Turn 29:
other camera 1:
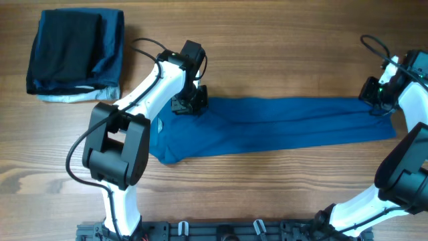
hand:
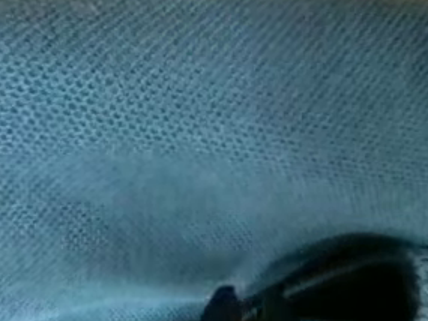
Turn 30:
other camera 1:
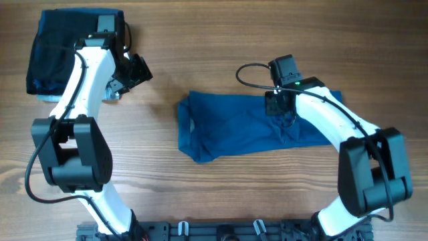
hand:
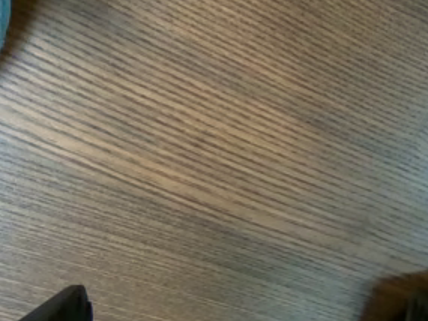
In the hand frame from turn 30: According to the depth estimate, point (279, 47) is 0.168 m from the camera.
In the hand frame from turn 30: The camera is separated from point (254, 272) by 0.203 m.
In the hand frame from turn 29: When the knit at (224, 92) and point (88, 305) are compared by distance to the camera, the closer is the knit at (224, 92).
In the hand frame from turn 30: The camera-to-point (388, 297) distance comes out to 0.214 m.
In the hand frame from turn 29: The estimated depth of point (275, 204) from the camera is 0.085 m.
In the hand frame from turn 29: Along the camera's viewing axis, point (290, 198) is 0.083 m out.
